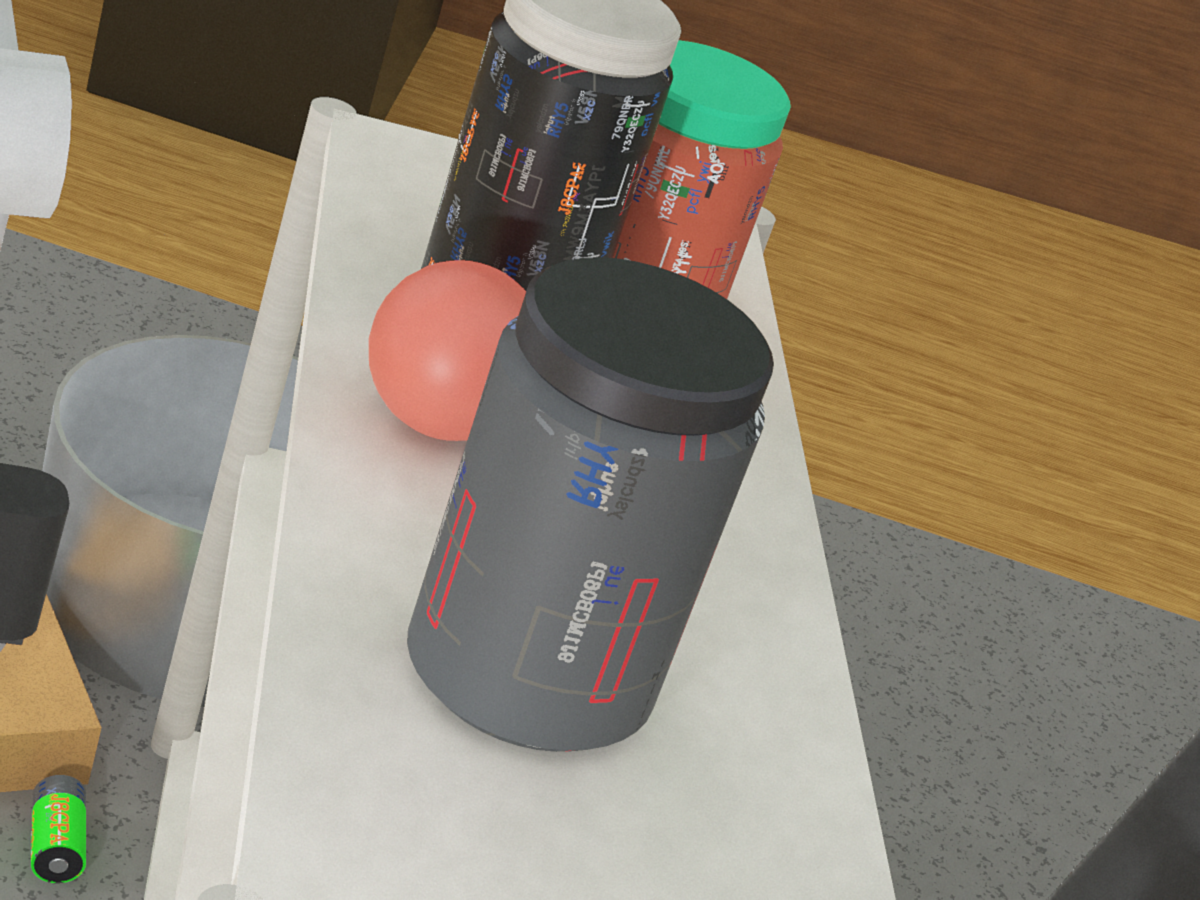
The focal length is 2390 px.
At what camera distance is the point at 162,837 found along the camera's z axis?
1.19 m

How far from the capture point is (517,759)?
0.73m

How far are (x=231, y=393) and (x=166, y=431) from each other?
0.04 metres

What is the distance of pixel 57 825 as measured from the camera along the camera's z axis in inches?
45.52

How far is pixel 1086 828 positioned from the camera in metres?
1.44

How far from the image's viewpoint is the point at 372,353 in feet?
2.77

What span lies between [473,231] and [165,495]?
0.60 m

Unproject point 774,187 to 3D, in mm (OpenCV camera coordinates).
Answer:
(267, -402, 3654)

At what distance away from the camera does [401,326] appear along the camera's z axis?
2.731ft

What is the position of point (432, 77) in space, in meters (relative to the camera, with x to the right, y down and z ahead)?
(-0.254, -0.566, 3.623)

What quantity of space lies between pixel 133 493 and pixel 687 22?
247.3 centimetres

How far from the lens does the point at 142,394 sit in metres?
1.39

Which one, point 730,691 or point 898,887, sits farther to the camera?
point 898,887

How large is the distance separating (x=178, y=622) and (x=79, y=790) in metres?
0.12

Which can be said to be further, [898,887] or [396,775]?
[898,887]

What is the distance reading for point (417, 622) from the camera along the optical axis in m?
0.74
